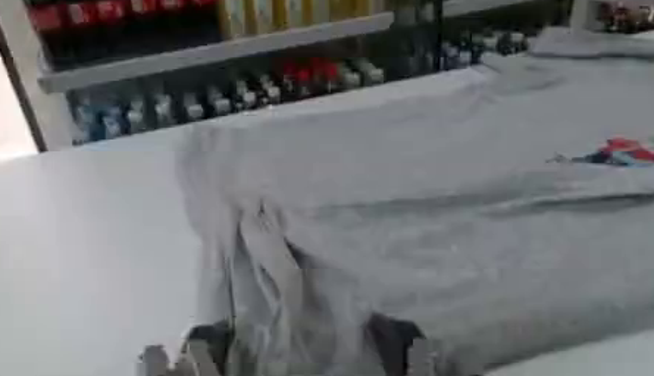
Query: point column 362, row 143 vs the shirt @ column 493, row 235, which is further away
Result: I'd go with point column 362, row 143.
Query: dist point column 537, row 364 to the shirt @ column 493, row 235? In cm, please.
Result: Approximately 8.4 centimeters.
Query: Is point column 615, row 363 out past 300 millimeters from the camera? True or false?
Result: false
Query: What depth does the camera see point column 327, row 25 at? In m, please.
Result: About 1.236 meters from the camera.
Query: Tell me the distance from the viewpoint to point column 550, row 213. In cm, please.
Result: 29.9 centimeters.
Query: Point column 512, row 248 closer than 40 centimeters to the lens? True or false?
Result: true
